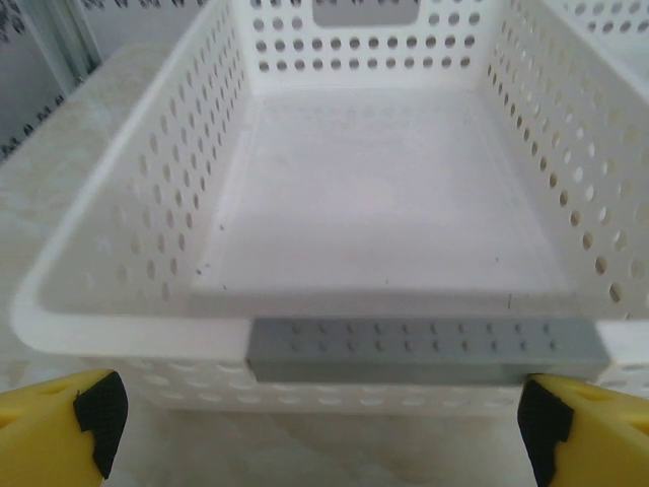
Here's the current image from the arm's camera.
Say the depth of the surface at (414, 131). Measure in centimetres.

approx. 28.5 centimetres

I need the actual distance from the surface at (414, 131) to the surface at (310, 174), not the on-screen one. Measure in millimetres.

approx. 85 millimetres

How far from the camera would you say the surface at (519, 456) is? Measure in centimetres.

approx. 14.6 centimetres

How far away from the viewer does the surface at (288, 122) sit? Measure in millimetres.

approx. 304 millimetres

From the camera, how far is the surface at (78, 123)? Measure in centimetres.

approx. 32.6 centimetres

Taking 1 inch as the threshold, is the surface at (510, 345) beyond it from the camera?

yes

